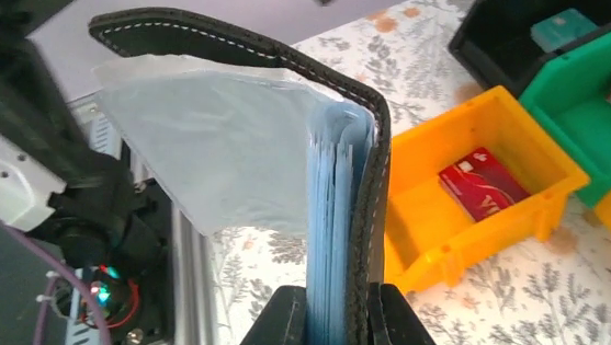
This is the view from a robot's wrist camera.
**Question:** Can you tell how far the spot at pixel 512,313 is from the camera, in centimeters? Answer in JSON.
**Answer:** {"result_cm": 38.5}

**Question:** Give me the difference in range between the spot at pixel 447,0 and the spot at pixel 464,289, the first being farther. Use centimeters. Answer in JSON.
**Answer:** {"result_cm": 20.7}

**Question:** Not the pixel distance, the real one: how far is the spot at pixel 364,154 from the spot at pixel 189,157, in centimeters? Answer in JSON.
**Answer:** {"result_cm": 5.9}

**Question:** What's the distance to the spot at pixel 463,11 from the camera position, in centimeters? Answer in JSON.
**Answer:** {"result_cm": 59.2}

**Question:** Which is the more faraway one, the spot at pixel 453,46 or the spot at pixel 364,154? Answer in JSON.
**Answer:** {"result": "spot at pixel 453,46"}

**Question:** Give me the direct distance from the spot at pixel 463,11 to the spot at pixel 512,313. Use centimeters. Answer in JSON.
**Answer:** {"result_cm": 38.9}

